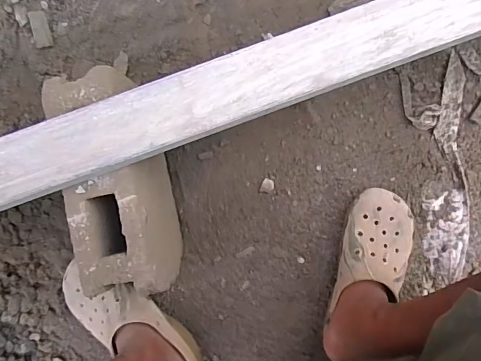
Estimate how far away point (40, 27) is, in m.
0.709
